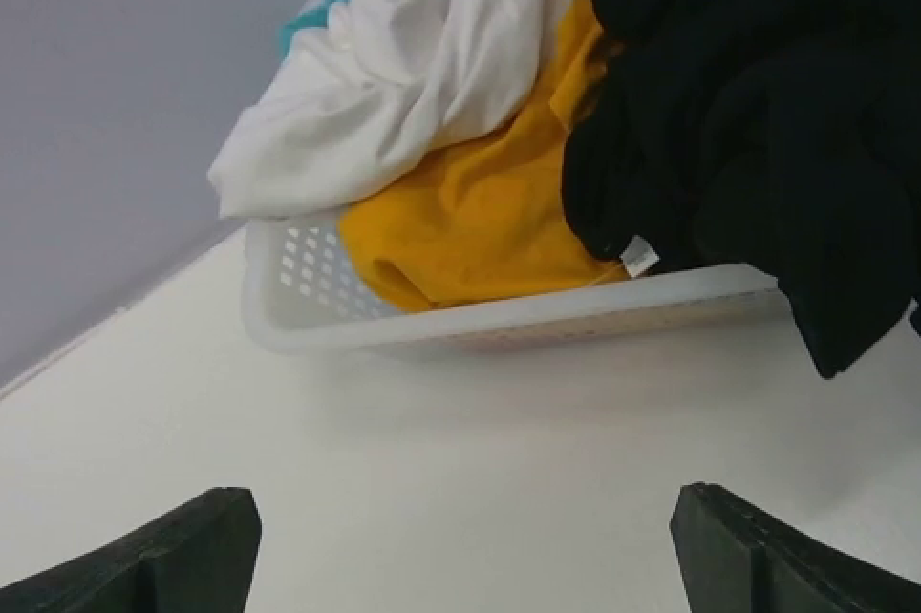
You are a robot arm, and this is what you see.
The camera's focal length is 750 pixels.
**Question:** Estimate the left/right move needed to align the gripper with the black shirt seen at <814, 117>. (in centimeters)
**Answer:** 11.2 centimetres to the right

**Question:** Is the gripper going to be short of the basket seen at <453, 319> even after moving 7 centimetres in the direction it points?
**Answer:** Yes

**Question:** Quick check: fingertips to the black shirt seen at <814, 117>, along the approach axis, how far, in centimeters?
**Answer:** 14.8 centimetres

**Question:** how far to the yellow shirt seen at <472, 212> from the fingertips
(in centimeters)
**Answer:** 23.9 centimetres

